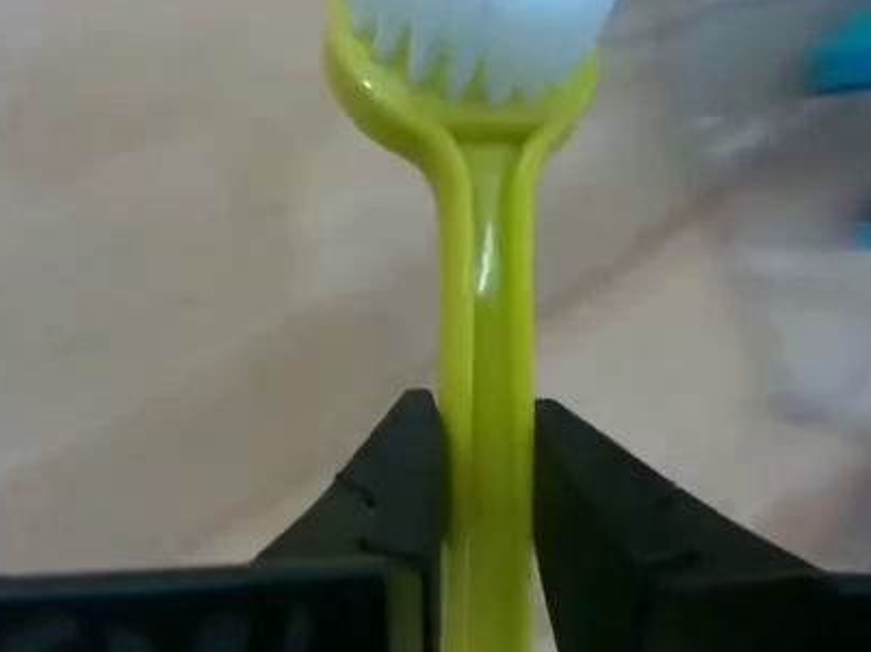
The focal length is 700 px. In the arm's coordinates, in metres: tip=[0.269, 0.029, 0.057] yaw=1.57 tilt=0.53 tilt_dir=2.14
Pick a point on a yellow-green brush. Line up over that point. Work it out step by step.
Yellow-green brush: pixel (479, 321)
Going straight down, the gripper lands at: (366, 374)
Offset right in the picture ≈ -0.010 m, after correcting for the viewing angle (in raw pixels, the point is right of the landing spot)
Offset up in the picture ≈ 0.018 m
Picture right, in the arm's axes = (cos(yaw), sin(yaw)) = (cos(1.57), sin(1.57)) = (0.001, 1.000)
Picture up, in the arm's axes = (-sin(yaw), cos(yaw)) = (-1.000, 0.001)
Move = offset right × picture right + offset up × picture up = -0.010 × (0.001, 1.000) + 0.018 × (-1.000, 0.001) = (-0.018, -0.010) m
Goal = tip + move = (0.269, 0.029) + (-0.018, -0.010) = (0.251, 0.019) m
Length of the move = √((-0.018)² + (-0.010)²) = 0.021 m
Lined up to begin with (within 0.02 m)? 0.021 ≥ 0.02, so no
